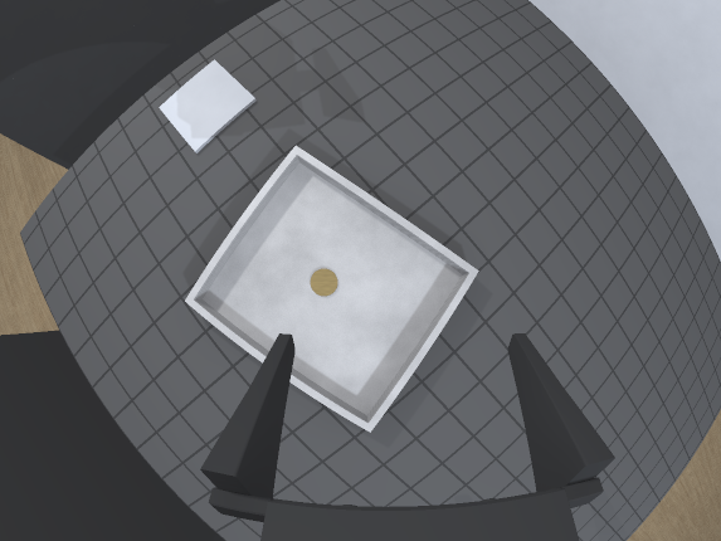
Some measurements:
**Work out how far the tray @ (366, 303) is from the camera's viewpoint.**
Approx. 28.5 centimeters

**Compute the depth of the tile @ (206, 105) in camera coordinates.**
Approx. 28.8 centimeters

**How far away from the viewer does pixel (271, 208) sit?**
Approx. 28.6 centimeters

